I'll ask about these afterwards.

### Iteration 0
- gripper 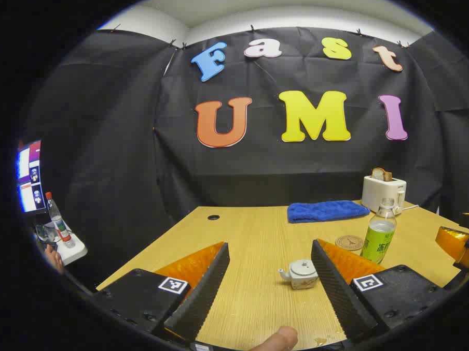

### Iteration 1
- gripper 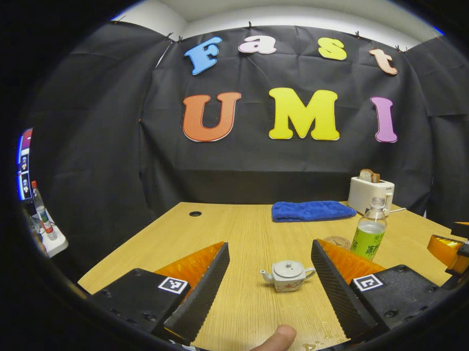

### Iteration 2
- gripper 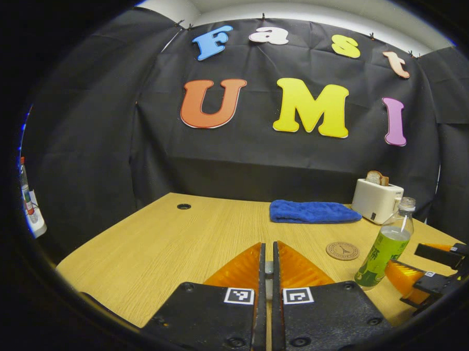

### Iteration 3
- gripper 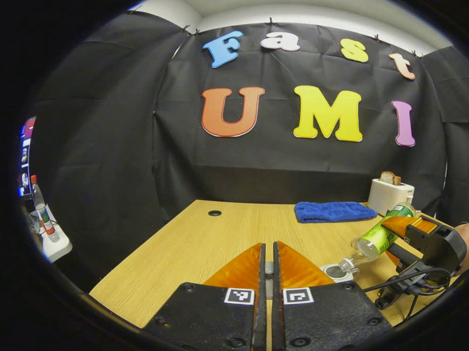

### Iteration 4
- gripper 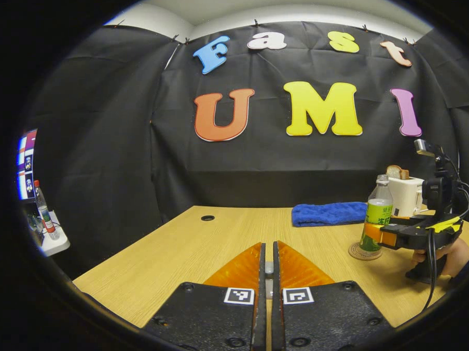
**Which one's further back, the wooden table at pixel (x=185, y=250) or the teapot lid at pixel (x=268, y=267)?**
The wooden table.

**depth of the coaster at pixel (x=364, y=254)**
24.0 centimeters.

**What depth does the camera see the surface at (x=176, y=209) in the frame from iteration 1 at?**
71.2 centimeters.

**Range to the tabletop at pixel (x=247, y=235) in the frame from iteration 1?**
47.8 centimeters.

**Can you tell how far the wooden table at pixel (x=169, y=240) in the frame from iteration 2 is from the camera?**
35.3 centimeters.

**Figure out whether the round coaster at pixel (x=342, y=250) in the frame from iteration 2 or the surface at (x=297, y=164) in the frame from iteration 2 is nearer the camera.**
The round coaster at pixel (x=342, y=250) in the frame from iteration 2.

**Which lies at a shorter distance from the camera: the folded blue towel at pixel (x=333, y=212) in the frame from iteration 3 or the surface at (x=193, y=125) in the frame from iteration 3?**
The folded blue towel at pixel (x=333, y=212) in the frame from iteration 3.

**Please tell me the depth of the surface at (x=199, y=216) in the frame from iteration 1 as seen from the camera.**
63.6 centimeters.

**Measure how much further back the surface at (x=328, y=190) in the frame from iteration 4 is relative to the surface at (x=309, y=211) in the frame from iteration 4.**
9.2 centimeters.

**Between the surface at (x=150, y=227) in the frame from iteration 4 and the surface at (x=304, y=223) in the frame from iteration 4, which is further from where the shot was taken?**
The surface at (x=150, y=227) in the frame from iteration 4.

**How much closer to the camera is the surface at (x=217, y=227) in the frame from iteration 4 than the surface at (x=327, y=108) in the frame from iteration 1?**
12.5 centimeters.

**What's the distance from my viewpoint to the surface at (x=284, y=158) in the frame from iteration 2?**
63.3 centimeters.

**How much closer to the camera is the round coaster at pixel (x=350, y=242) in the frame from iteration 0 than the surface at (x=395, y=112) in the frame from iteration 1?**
15.4 centimeters.

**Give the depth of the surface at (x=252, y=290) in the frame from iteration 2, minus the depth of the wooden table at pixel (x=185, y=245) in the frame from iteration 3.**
-32.2 centimeters.

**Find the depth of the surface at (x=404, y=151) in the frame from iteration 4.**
43.9 centimeters.

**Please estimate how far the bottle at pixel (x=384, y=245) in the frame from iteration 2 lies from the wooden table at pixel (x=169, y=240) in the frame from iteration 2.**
42.9 centimeters.

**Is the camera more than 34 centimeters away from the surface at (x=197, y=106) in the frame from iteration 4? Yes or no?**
Yes.

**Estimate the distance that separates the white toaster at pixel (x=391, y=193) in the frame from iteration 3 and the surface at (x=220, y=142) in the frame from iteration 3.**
76.5 centimeters.

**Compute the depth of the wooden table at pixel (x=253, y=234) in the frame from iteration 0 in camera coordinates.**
51.0 centimeters.

